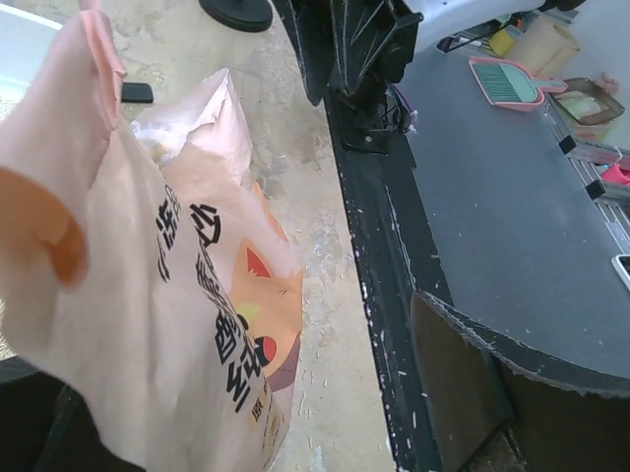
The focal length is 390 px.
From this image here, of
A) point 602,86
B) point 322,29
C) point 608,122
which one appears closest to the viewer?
point 322,29

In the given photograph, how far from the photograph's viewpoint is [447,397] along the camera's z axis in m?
0.110

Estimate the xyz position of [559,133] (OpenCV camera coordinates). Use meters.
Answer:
(0.493, -0.219, 0.786)

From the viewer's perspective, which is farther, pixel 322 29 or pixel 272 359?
pixel 322 29

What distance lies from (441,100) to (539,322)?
407 mm

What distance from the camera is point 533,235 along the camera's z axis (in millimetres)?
561

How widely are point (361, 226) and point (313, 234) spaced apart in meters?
0.063

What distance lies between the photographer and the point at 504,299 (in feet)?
1.532

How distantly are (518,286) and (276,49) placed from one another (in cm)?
48.6

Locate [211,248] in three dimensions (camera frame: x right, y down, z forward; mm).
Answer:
(-66, 6, 231)

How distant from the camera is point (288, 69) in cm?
57.0

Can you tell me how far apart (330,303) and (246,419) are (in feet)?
0.756

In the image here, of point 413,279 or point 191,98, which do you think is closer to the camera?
point 191,98

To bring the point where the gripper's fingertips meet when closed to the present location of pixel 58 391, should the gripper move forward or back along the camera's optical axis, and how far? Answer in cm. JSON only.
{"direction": "back", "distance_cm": 7.4}

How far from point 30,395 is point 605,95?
2.977m

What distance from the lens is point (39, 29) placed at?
33.4 cm

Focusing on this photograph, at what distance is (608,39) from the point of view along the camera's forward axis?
89.34 inches

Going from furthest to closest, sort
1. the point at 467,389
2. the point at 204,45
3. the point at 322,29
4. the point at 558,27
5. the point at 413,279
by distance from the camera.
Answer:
the point at 558,27 → the point at 204,45 → the point at 413,279 → the point at 322,29 → the point at 467,389

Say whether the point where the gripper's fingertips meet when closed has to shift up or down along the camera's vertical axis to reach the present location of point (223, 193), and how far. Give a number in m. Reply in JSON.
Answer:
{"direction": "up", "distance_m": 0.051}

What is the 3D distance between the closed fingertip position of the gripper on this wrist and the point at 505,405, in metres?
0.085

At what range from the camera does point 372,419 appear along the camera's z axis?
1.105 feet

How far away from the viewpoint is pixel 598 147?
30.22 inches

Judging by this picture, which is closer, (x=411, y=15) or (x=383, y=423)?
(x=383, y=423)

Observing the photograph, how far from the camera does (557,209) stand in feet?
2.048

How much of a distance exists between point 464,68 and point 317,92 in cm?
59.7

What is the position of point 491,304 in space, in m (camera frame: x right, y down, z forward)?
(0.203, 0.078, 0.455)

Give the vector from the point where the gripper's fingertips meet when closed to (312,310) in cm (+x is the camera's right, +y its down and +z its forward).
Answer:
(0.0, 4.4, 22.4)
